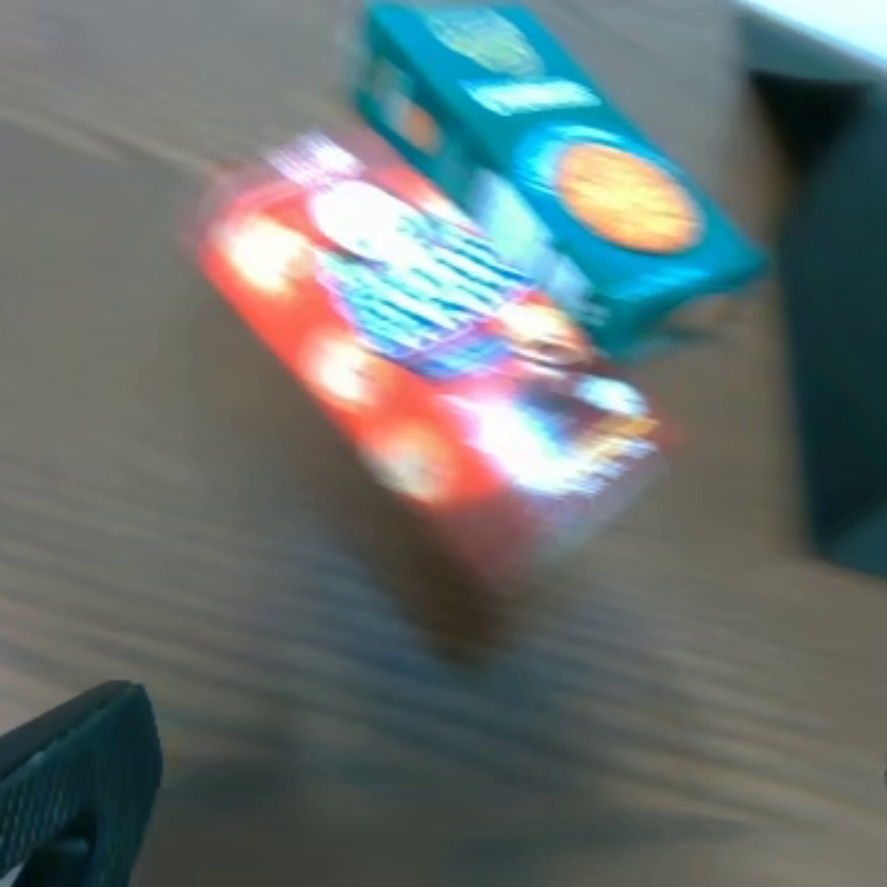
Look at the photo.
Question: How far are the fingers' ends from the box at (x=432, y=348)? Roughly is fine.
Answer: about 14 cm

